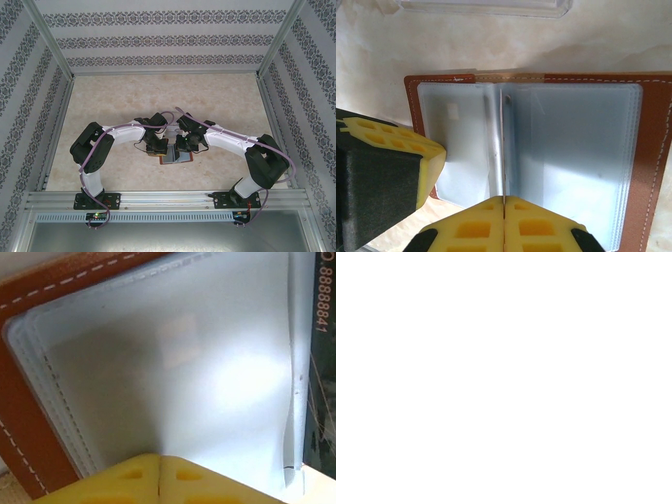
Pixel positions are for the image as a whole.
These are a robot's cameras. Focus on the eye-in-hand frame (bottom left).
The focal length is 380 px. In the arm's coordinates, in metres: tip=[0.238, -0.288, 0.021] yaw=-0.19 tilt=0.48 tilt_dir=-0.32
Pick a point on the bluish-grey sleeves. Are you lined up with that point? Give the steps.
Bluish-grey sleeves: at (173, 351)
Where the gripper would land: (144, 452)
Gap right in the image ≈ 0.002 m
Gap up in the image ≈ 0.036 m
Image right, in the arm's axes = (cos(yaw), sin(yaw)) = (cos(-0.19), sin(-0.19)) = (0.982, -0.189)
Image up, in the arm's axes = (-sin(yaw), cos(yaw)) = (0.189, 0.982)
Move = gap right × image right + gap up × image up = 0.002 × (0.982, -0.189) + 0.036 × (0.189, 0.982) = (0.009, 0.035) m
Target = tip + move = (0.238, -0.288) + (0.009, 0.035) = (0.247, -0.253) m
Distance to move = √(0.009² + 0.035²) = 0.036 m
Lined up (within 0.02 m)? 0.036 ≥ 0.02, so no
